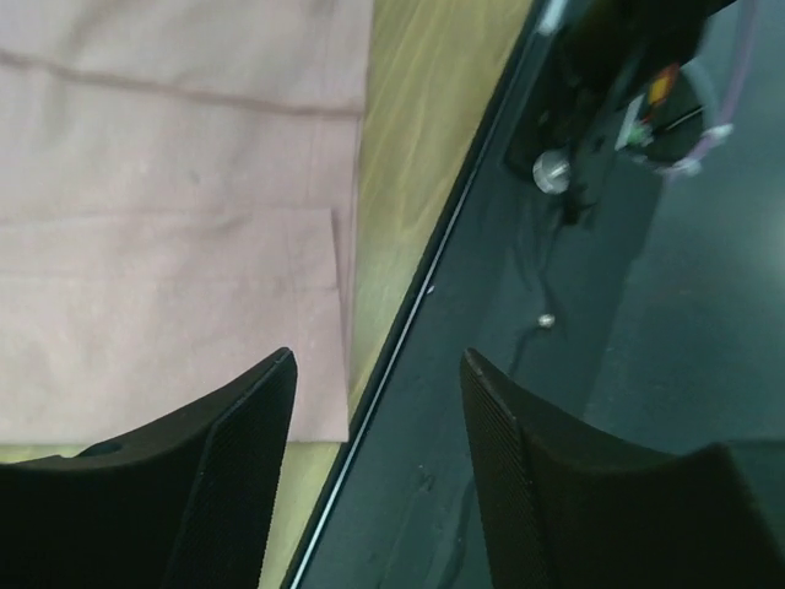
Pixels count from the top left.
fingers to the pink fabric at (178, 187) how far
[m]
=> 0.181 meters in a straight line.
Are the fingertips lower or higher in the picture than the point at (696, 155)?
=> The fingertips are lower in the picture.
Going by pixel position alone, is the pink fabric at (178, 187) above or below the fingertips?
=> In the frame, the pink fabric at (178, 187) is above the fingertips.
